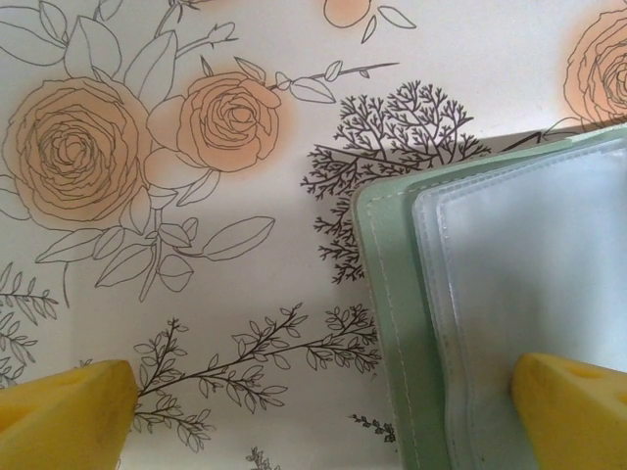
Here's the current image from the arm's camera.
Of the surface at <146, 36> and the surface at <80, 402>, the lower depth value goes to the surface at <80, 402>.
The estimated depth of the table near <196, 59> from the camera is 3.9 in.
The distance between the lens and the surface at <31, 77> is 3.9 in.
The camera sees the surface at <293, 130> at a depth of 3.9 in.
